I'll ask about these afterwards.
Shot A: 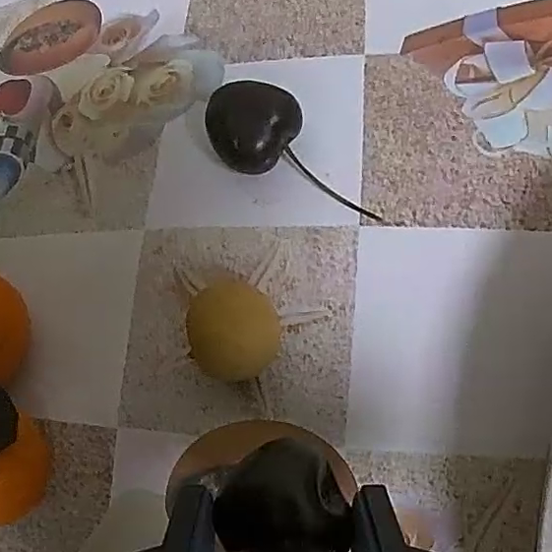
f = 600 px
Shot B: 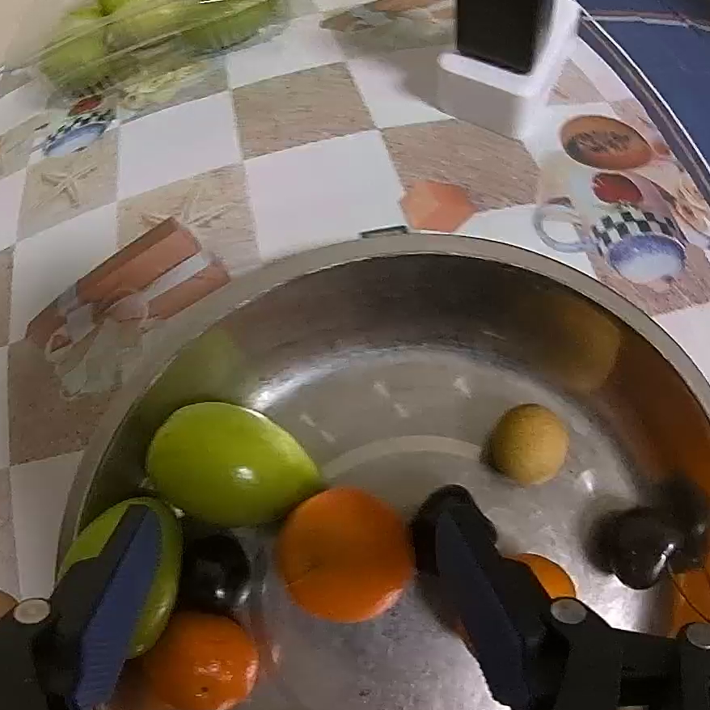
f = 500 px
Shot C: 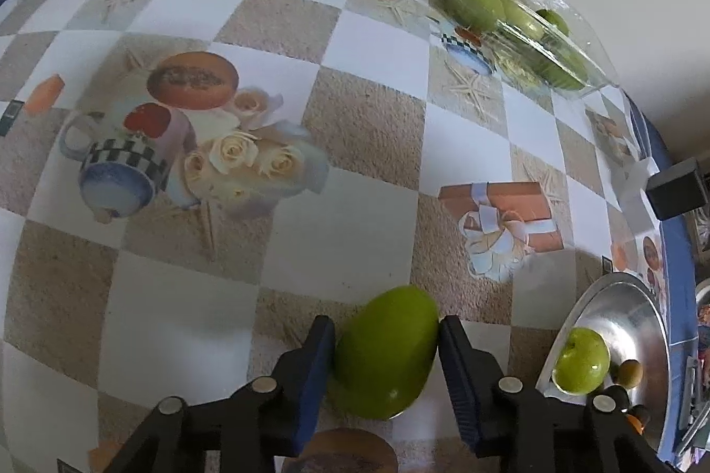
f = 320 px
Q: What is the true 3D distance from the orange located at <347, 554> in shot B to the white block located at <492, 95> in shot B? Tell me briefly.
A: It's about 20.1 cm.
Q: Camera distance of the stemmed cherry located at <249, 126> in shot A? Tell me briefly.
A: Somewhere near 16.2 cm.
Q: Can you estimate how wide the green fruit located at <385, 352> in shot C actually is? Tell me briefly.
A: Roughly 3.7 cm.
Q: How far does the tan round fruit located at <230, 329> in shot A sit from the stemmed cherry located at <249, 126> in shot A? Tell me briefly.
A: Roughly 6.0 cm.
